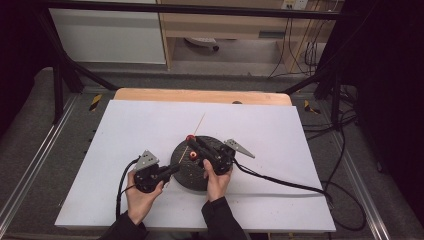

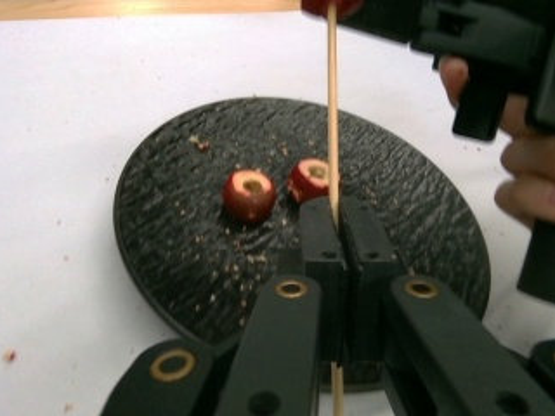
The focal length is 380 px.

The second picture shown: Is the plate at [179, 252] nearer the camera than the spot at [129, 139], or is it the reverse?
The nearer one is the plate at [179, 252].
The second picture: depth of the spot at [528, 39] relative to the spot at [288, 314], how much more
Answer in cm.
The gap is 6.6 centimetres.
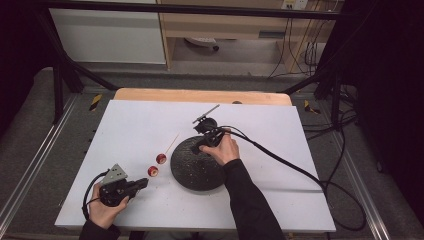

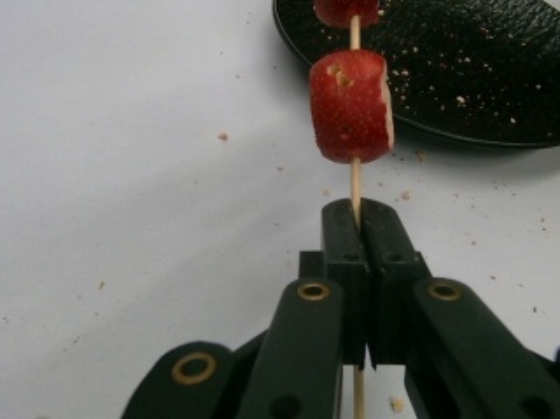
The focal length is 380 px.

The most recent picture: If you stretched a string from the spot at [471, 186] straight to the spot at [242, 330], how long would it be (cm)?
Looks like 12.7 centimetres.
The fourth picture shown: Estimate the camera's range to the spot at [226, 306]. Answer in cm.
Maybe 13.6 centimetres.
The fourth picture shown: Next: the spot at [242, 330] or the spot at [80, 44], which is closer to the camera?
The spot at [242, 330] is the nearer one.
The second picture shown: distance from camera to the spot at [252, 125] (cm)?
About 26.3 centimetres from the camera.
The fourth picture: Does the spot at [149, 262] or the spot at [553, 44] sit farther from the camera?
The farther one is the spot at [553, 44].
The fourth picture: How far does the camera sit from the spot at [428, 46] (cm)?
Around 23.2 centimetres.
